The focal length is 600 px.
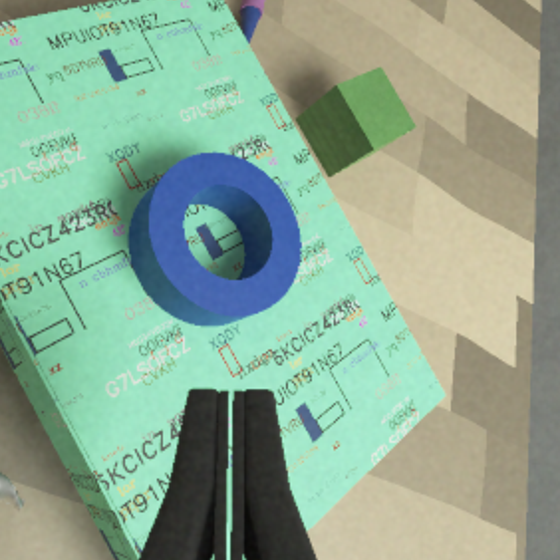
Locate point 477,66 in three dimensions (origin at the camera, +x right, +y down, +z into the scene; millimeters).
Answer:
(125, -136, 380)

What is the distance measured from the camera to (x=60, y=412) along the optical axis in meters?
0.168

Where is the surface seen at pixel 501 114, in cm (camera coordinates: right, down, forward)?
(13.8, -10.5, 38.0)

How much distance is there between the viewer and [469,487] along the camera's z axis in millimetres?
288

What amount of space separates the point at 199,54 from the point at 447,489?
0.216 m

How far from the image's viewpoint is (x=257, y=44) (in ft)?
0.933

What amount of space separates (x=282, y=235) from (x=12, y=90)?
0.099m

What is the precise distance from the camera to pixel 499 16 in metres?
0.409

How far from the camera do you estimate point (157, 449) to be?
180 millimetres

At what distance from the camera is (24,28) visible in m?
0.187

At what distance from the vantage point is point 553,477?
0.639 meters

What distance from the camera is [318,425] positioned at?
0.697 ft

